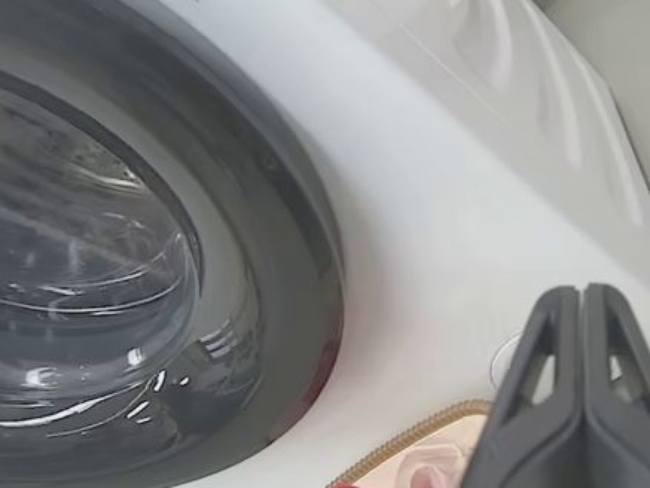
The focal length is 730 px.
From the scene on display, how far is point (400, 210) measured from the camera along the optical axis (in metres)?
0.507

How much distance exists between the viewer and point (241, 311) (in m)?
0.568

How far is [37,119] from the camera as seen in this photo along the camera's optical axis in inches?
20.27

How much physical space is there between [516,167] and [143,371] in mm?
350

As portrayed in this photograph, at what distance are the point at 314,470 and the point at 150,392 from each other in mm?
167

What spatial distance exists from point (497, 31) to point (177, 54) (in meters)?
0.342

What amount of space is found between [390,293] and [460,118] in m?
0.156

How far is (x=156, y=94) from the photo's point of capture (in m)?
0.439

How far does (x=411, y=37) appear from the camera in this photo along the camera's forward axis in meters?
0.483

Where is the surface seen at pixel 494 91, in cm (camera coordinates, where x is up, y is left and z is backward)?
(11.6, -12.3, -54.3)

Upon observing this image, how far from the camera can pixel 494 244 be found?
1.703 ft

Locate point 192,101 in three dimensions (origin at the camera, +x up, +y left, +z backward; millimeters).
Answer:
(76, 67, -431)

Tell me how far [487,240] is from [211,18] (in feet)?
0.732

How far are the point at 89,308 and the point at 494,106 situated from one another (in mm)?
366

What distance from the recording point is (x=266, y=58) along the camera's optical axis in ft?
1.467

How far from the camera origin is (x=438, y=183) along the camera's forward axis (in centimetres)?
48.9

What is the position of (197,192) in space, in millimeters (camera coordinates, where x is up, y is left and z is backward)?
(33, 77, -511)

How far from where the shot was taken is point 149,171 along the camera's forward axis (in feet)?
1.669
